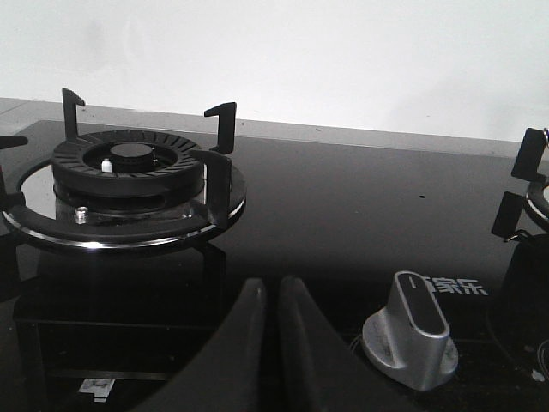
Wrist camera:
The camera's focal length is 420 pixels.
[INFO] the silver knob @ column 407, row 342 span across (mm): 39
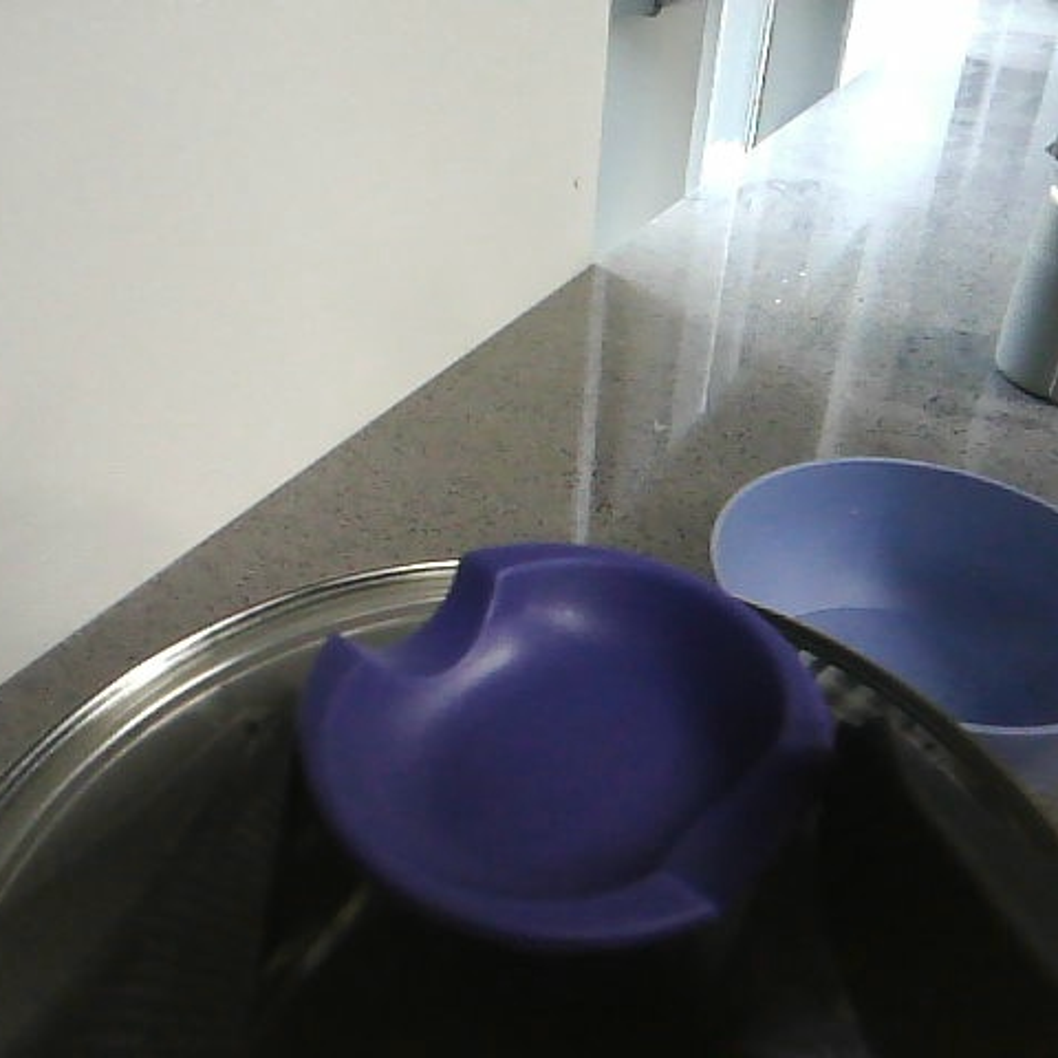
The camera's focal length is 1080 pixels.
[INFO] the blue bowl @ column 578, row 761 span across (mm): 51
